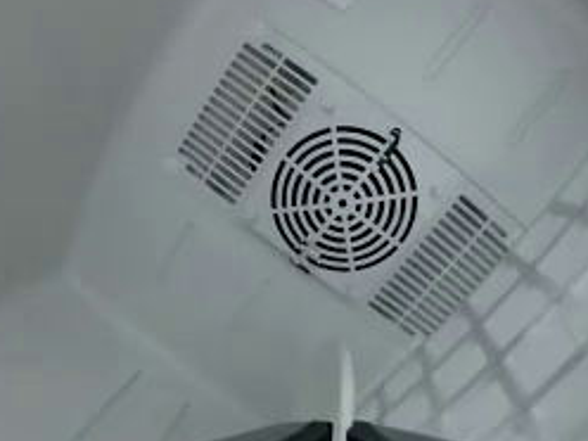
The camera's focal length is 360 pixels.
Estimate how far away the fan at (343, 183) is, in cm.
20.9
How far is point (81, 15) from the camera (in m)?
0.122
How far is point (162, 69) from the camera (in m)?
0.186
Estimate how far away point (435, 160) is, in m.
0.194
